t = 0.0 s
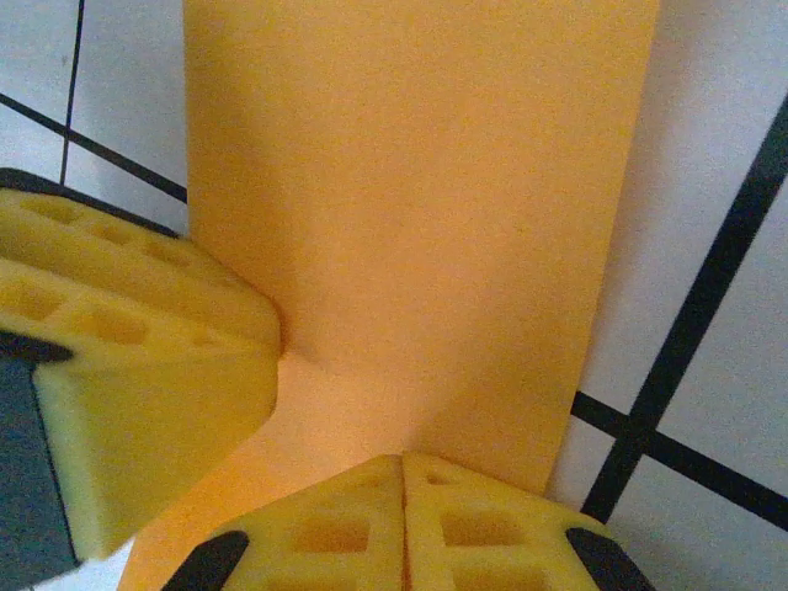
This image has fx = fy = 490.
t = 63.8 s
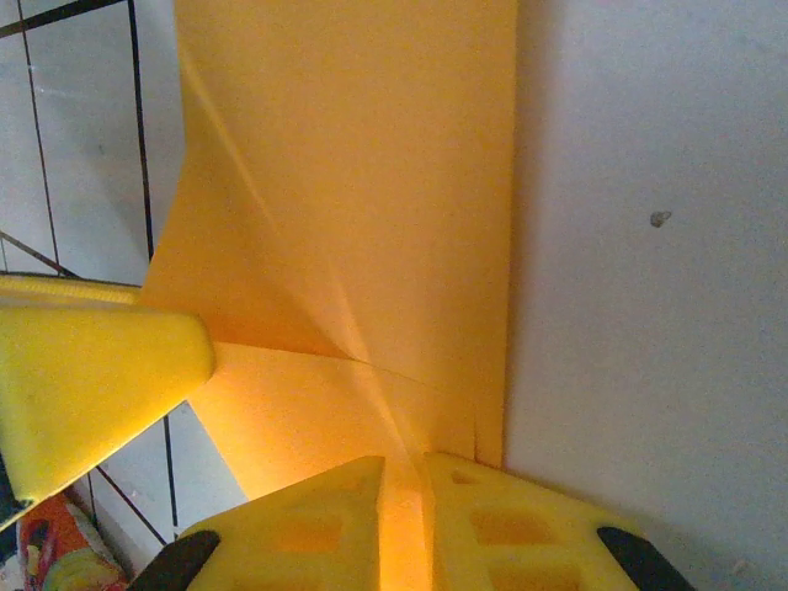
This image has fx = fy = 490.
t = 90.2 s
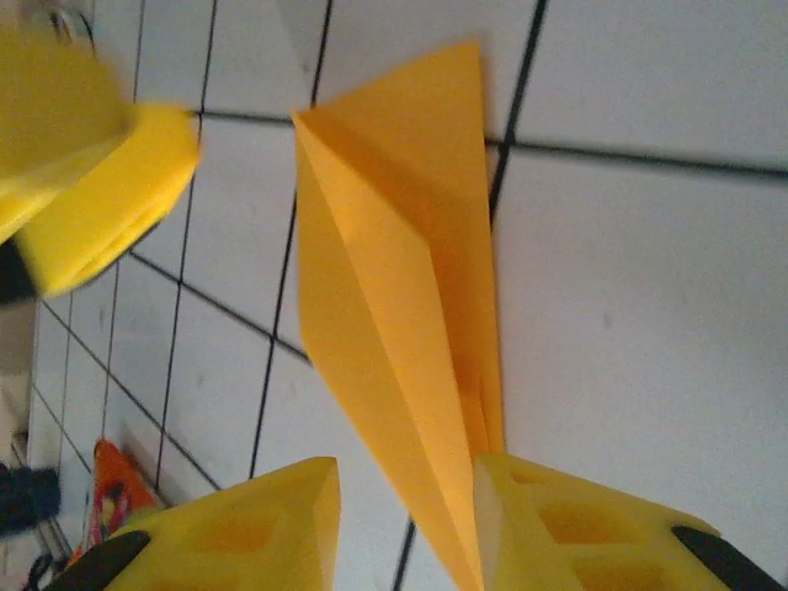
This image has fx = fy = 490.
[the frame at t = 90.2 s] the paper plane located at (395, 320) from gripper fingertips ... 3.3 in
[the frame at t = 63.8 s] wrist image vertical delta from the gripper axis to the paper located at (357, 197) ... 1.9 in up
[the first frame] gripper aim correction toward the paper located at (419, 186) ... 0.1 in right; 2.1 in up
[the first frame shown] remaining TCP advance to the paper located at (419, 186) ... 0.7 in
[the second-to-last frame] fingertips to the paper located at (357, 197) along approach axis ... 0.9 in
